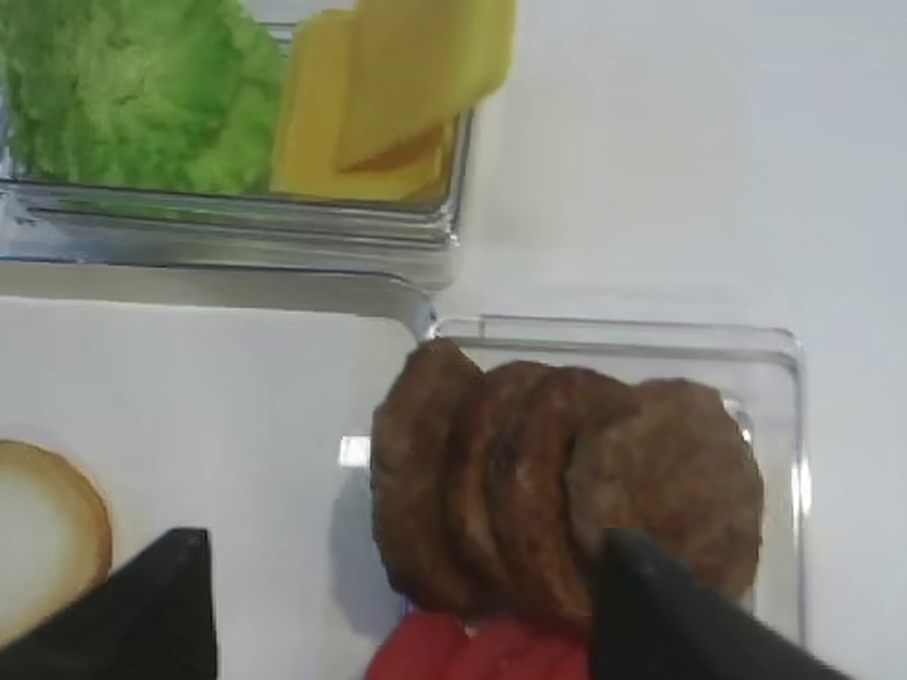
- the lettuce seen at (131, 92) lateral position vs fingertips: left 11.8cm
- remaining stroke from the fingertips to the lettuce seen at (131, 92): 31.3cm
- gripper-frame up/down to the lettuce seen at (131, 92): up 5.3cm
